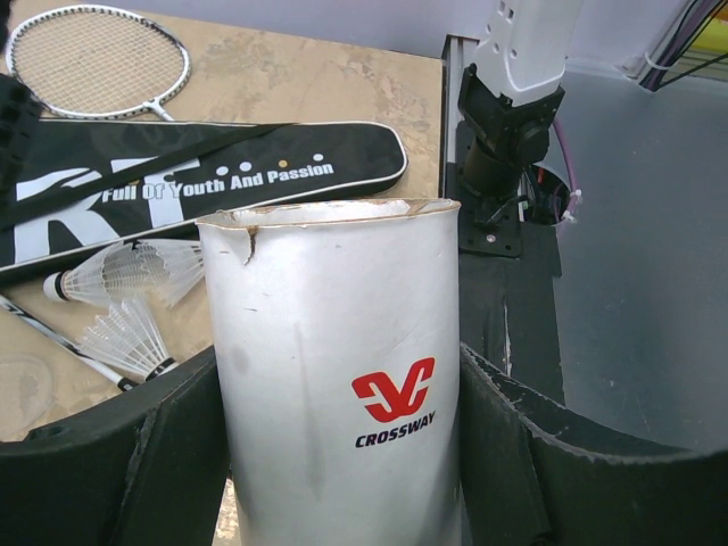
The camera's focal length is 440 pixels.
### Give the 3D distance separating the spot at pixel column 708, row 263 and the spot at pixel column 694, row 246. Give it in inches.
0.9 in

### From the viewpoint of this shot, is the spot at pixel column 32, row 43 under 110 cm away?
yes

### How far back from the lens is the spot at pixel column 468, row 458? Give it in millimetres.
120 mm

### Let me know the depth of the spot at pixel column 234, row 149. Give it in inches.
18.8 in

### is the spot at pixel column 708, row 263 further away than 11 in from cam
yes

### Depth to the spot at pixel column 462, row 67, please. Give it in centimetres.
63.5 cm

